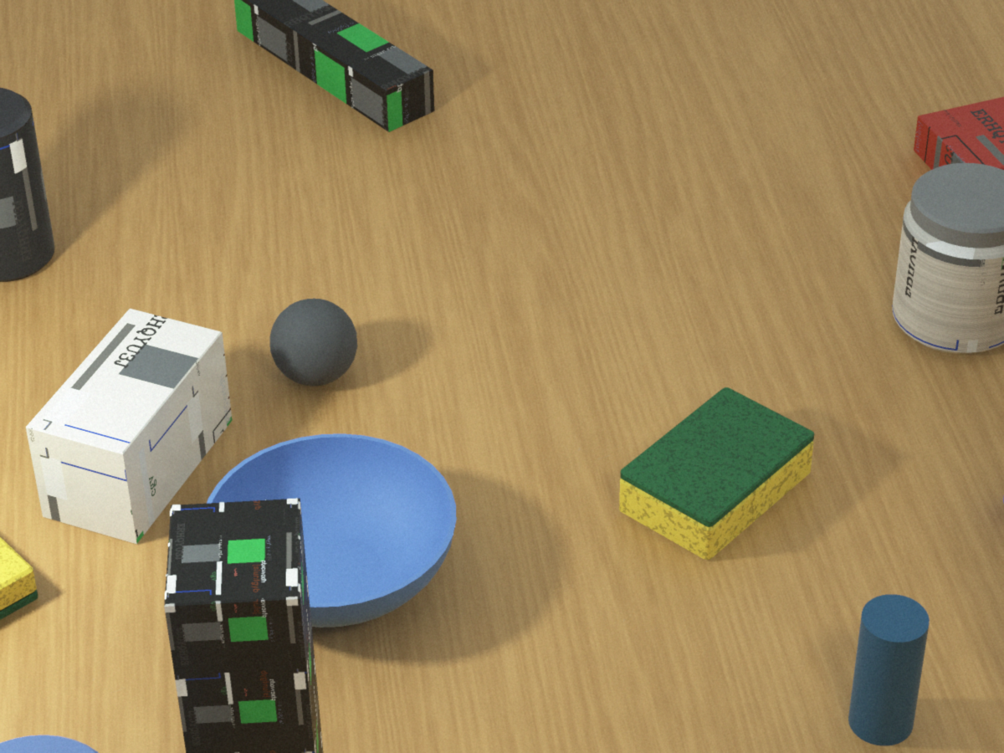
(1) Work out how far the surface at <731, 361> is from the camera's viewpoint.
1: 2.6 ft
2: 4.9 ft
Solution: 2: 4.9 ft
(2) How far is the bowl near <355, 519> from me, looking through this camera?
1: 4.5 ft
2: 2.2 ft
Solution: 1: 4.5 ft
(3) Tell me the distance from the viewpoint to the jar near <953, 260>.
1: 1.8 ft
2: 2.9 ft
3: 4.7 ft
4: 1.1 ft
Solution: 3: 4.7 ft
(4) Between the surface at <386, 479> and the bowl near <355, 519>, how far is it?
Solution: 0.1 ft
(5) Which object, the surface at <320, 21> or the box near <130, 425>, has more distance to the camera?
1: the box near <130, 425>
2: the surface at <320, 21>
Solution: 2: the surface at <320, 21>
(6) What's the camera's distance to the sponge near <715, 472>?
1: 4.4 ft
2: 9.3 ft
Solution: 1: 4.4 ft
